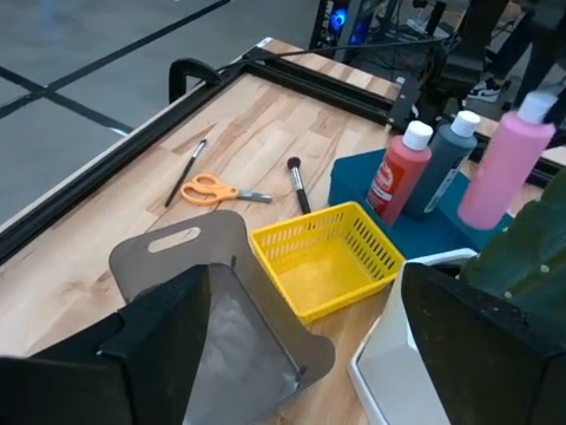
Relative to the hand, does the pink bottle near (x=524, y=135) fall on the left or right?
right
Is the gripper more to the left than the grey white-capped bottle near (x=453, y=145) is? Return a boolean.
true
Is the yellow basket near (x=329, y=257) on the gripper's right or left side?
right
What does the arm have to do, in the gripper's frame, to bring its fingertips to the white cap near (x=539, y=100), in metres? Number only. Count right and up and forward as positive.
0.236, 0.036, 0.277
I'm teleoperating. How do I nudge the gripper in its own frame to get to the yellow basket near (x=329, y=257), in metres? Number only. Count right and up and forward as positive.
0.054, -0.161, 0.345
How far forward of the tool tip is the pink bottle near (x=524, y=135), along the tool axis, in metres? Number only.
0.281
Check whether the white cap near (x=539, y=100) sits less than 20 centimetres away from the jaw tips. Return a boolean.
false
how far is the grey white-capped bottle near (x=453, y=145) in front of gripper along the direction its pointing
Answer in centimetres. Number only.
37.9
